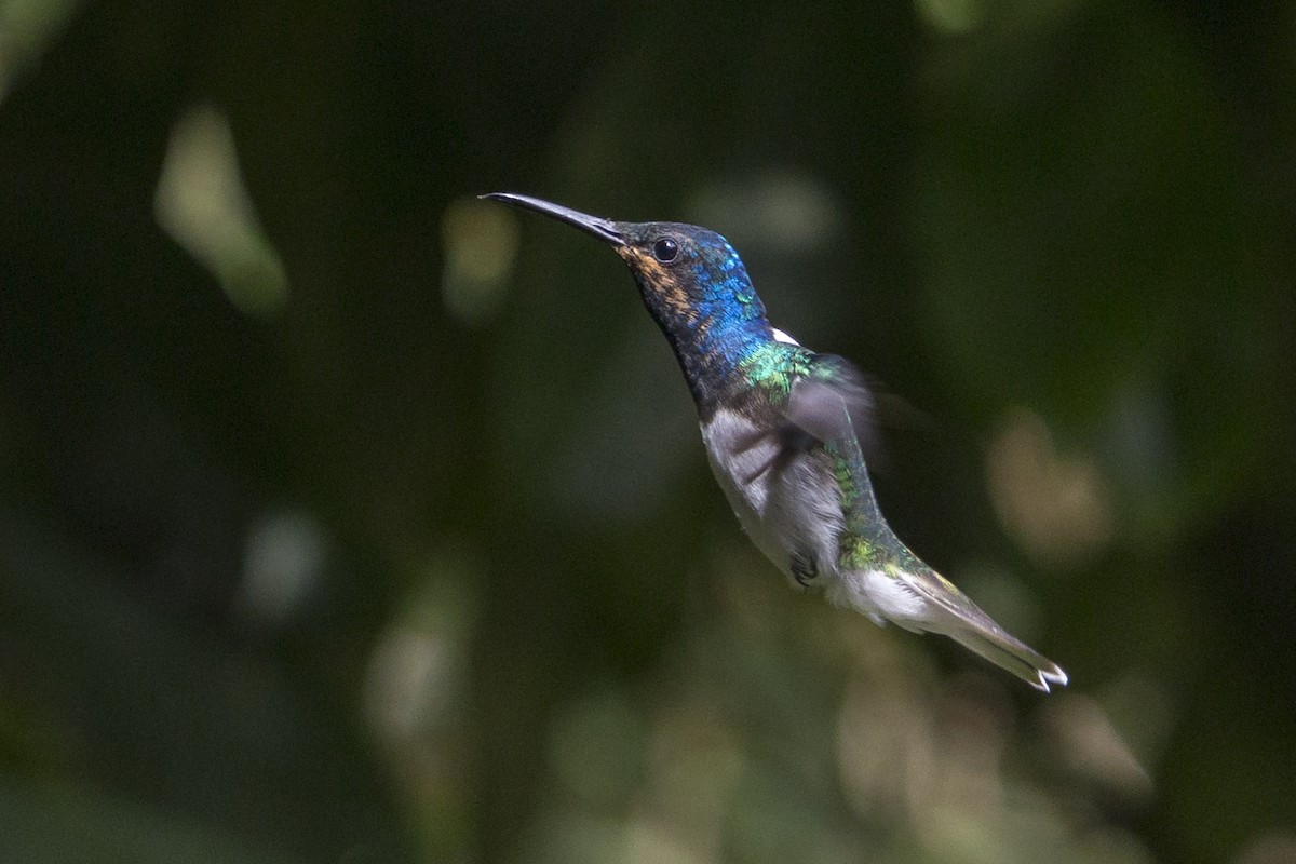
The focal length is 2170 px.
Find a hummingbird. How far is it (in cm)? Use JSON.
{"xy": [788, 441], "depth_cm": 30.5}
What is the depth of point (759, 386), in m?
0.316
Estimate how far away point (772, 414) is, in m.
0.309
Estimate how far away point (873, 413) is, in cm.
27.7
